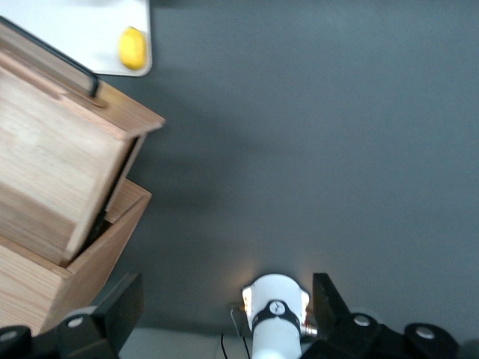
1. Estimate how far the handle near 95,82 sits to the left or right of the gripper tips. A rough figure will do. Use a full sentence.
The arm's lateral step to align the jaws with the handle near 95,82 is 18 cm left.
2. Determine the vertical component, in the gripper camera image, of the handle near 95,82's offset from the gripper's pointing line. A rough figure will do. Use a full sentence.
The gripper's vertical error to the handle near 95,82, expressed in its own frame, is 15 cm up.
3. How much does the wrist need to advance for the fingertips to be even with the handle near 95,82? A rough figure will do. Use a full sentence.
Along where the gripper points, the separation between its tips and the handle near 95,82 is 24 cm.
